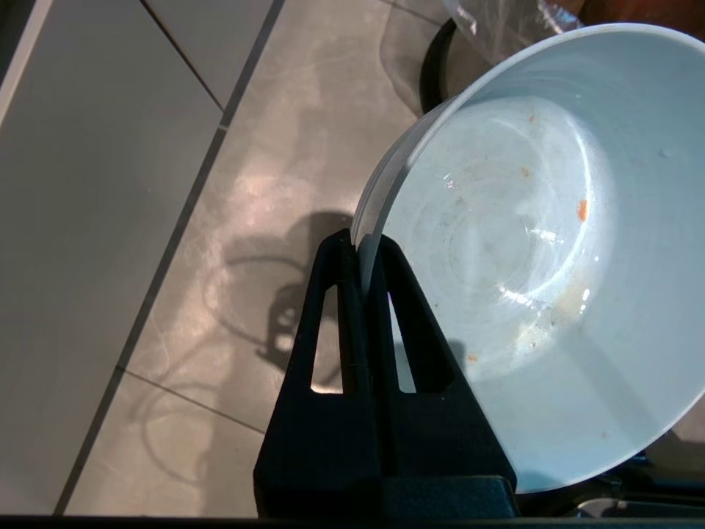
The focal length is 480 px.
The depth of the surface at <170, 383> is 639mm.
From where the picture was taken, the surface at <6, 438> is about 349mm away.
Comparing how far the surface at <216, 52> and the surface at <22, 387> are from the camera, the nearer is the surface at <22, 387>.
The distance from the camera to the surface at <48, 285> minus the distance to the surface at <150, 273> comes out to -194mm.
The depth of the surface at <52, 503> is 505mm.
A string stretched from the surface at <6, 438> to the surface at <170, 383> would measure 292mm.
